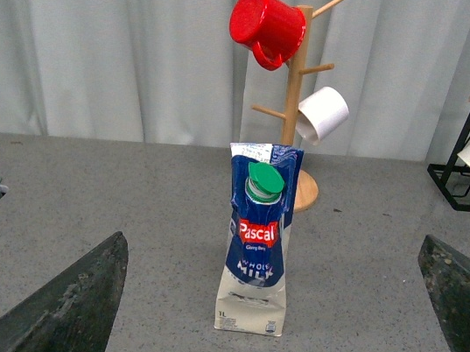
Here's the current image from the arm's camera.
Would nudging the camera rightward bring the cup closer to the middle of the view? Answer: yes
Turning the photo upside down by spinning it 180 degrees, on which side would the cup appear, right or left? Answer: left
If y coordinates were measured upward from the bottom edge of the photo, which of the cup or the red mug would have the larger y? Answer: the red mug
